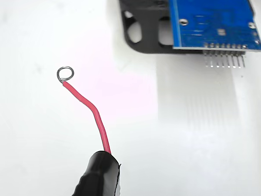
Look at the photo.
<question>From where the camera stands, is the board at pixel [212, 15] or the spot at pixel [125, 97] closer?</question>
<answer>the board at pixel [212, 15]</answer>
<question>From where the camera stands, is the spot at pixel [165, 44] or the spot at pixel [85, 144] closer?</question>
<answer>the spot at pixel [85, 144]</answer>
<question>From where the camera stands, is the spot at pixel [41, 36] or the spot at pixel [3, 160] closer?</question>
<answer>the spot at pixel [3, 160]</answer>
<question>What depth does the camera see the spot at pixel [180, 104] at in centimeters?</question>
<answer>32.4cm</answer>
